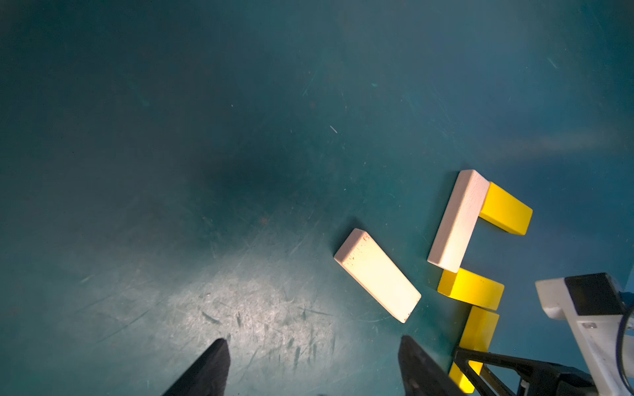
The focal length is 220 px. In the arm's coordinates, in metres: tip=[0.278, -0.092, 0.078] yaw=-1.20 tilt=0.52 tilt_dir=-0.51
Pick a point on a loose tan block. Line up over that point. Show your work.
Loose tan block: pixel (377, 274)
Where the gripper would land: (278, 267)
Offset right in the image ≈ 0.075 m
Offset up in the image ≈ -0.014 m
Image right, in the arm's axes = (cos(yaw), sin(yaw)) = (cos(-1.20), sin(-1.20)) = (0.362, -0.932)
Image up, in the arm's axes = (-sin(yaw), cos(yaw)) = (0.932, 0.362)
Move = offset right · image right + offset up · image up = 0.075 · (0.362, -0.932) + (-0.014) · (0.932, 0.362) = (0.014, -0.075) m
New position = tip + move = (0.278, -0.092) + (0.014, -0.075) = (0.292, -0.167) m
Length of the move = √(0.014² + (-0.075)²) = 0.076 m
Lined up before moving (within 0.02 m)? 0.076 ≥ 0.02, so no
